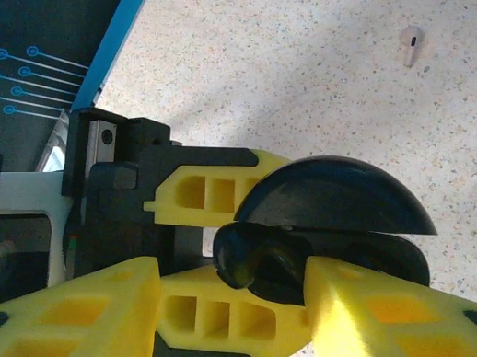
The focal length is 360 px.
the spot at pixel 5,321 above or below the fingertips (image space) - Below
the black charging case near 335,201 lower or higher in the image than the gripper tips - Higher
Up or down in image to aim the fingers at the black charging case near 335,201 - Up
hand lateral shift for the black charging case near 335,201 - 24 mm to the right
